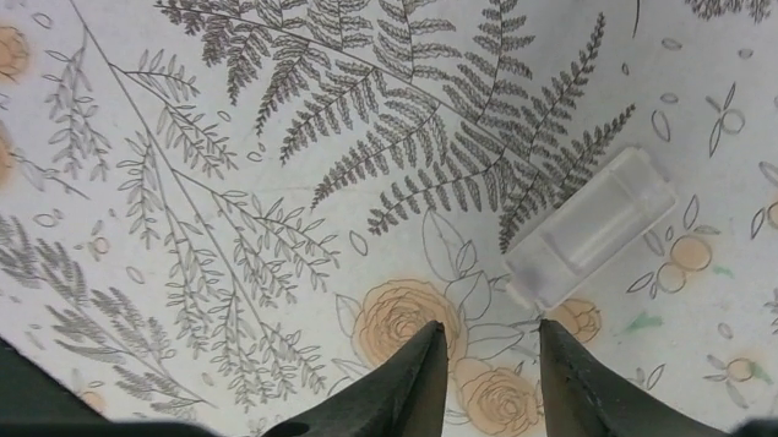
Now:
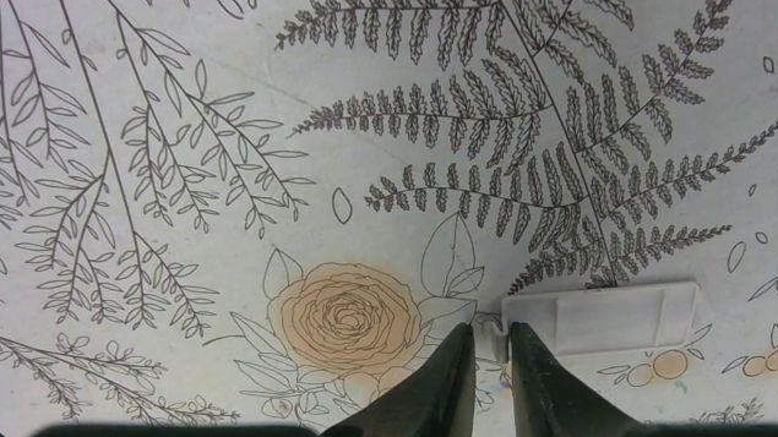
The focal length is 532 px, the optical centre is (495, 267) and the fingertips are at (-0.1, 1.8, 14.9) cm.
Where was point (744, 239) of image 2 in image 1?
[655, 108]
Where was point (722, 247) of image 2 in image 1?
[642, 125]
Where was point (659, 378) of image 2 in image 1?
[692, 273]
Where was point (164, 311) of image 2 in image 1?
[296, 376]
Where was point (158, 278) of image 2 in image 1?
[284, 351]
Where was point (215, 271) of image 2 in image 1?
[311, 330]
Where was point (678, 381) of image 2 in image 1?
[714, 267]
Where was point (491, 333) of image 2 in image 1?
[511, 293]
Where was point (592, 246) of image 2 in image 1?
[536, 182]
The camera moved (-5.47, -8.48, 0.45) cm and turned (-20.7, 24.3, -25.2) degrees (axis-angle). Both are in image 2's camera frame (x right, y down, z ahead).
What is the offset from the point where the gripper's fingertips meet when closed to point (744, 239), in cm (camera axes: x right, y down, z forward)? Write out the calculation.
In image 1: (655, 108)
Lens distortion: small
Corrected for the turn = (655, 108) rotated by (20.7, -24.3, 25.2) degrees = (539, -65)
Shift in y = -65 - 239 = -304 px
Pixels from centre = -65 - 267 = -332 px
Depth = (focal length * move down - pixels from centre * move ahead) / shift = (532 * (-8.48) - (-332) * 0.45) / (-304) = (-4511.36 - (-149.4)) / (-304) = -4361.96 / (-304) = 14.3 cm
Right of the camera = (x - centre x) * depth / focal length = (744 - 495) * 14.3 / 532 = 6.7 cm
Down from the camera = (y - centre y) * depth / focal length = (239 - 267) * 14.3 / 532 = -0.8 cm
From the fingertips = (right, down, depth) - fingertips = (6.7, -0.8, 14.3) - (-0.1, 1.8, 14.9) = (6.8, -2.6, -0.6) cm
Between the fingers? no
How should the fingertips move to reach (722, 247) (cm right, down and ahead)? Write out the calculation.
In image 1: (642, 125)
Lens distortion: small
Corrected for the turn = (642, 125) rotated by (20.7, -24.3, 25.2) degrees = (519, -56)
Shift in y = -56 - 247 = -303 px
Pixels from centre = -56 - 267 = -323 px
Depth = (focal length * move down - pixels from centre * move ahead) / shift = (532 * (-8.48) - (-323) * 0.45) / (-303) = (-4511.36 - (-145.35)) / (-303) = -4366.01 / (-303) = 14.4 cm
Right of the camera = (x - centre x) * depth / focal length = (722 - 495) * 14.4 / 532 = 6.1 cm
Down from the camera = (y - centre y) * depth / focal length = (247 - 267) * 14.4 / 532 = -0.5 cm
From the fingertips = (right, down, depth) - fingertips = (6.1, -0.5, 14.4) - (-0.1, 1.8, 14.9) = (6.2, -2.3, -0.5) cm
Between the fingers? no
